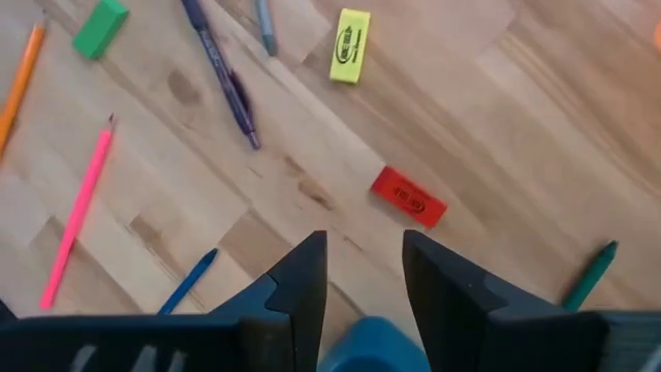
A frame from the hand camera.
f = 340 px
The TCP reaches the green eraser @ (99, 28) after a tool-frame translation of 196 millimetres to the left, 81 millimetres up and 190 millimetres forward.
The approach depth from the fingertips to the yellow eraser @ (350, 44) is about 152 millimetres.
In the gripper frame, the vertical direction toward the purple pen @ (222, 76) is up.
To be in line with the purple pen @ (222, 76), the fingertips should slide 94 millimetres to the left.
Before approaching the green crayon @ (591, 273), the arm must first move 153 millimetres to the right and 71 millimetres down.
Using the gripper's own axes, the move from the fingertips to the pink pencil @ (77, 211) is 223 millimetres to the left, 58 millimetres down and 152 millimetres forward.
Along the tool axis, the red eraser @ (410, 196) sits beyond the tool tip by 116 millimetres.
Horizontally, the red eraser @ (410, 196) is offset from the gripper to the right.
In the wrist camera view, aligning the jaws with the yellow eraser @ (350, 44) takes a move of 1 millimetre to the left and 66 millimetres up.
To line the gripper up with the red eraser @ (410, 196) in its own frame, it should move 39 millimetres to the right and 31 millimetres down.
